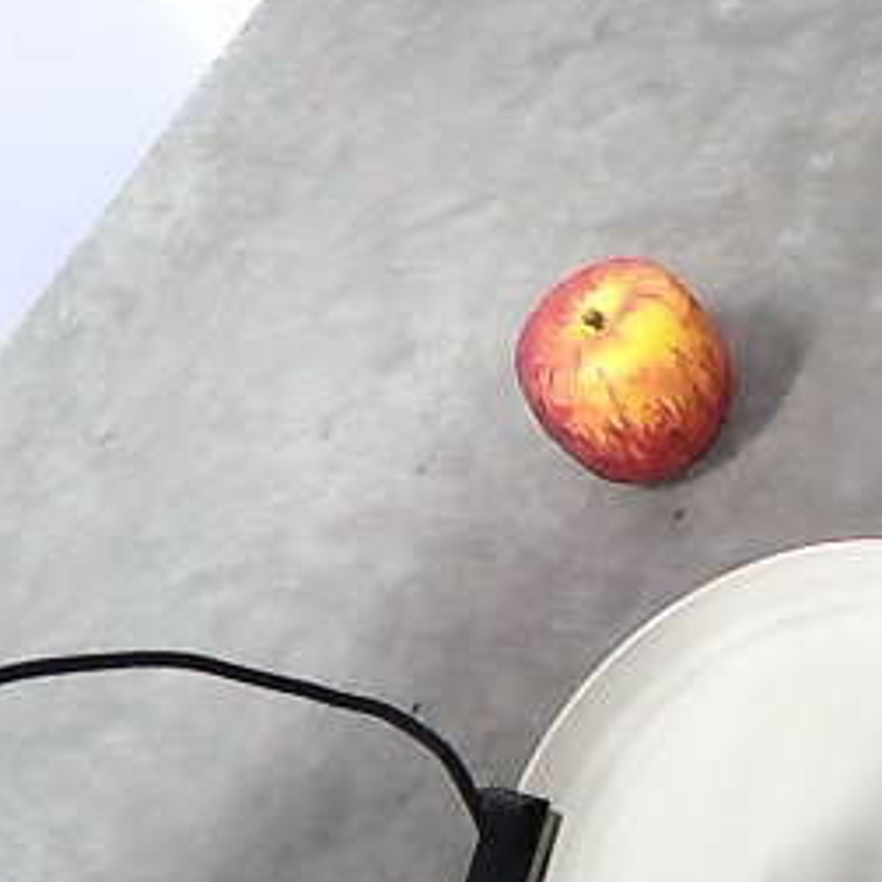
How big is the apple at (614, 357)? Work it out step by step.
True span: about 7.8 cm
Edge pixels: (550, 293), (706, 449)
Apparent span = sqrt((706 - 550)^2 + (449 - 293)^2) = 221 px
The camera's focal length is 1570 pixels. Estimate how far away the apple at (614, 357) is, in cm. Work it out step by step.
Depth = focal length * true span / apparent span = 1570 * 7.8 / 221 = 55.4 cm
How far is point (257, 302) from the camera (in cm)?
79.3
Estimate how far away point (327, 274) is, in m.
0.77
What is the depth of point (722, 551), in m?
0.54
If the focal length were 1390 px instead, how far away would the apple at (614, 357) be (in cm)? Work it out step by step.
Depth = focal length * true span / apparent span = 1390 * 7.8 / 221 = 49.1 cm
